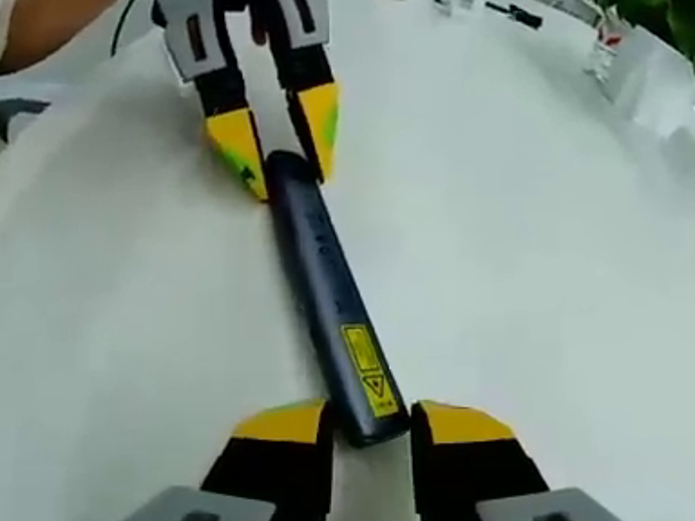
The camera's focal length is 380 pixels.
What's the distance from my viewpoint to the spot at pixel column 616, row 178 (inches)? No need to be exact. 11 inches
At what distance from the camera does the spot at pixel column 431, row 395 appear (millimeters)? 138 millimeters
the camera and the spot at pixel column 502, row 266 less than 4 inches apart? no
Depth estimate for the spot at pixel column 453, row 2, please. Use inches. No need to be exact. 20 inches
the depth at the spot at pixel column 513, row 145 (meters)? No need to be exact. 0.27 meters
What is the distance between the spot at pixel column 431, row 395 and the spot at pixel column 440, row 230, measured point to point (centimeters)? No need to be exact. 9 centimeters
